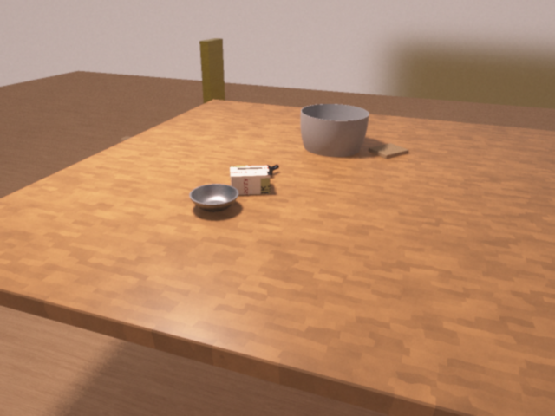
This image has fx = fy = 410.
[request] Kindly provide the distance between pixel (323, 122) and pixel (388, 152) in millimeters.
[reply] 174
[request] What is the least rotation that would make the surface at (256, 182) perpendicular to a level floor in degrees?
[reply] 0
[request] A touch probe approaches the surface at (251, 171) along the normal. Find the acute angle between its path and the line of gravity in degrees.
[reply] 1
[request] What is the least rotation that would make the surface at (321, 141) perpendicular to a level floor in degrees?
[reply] 8
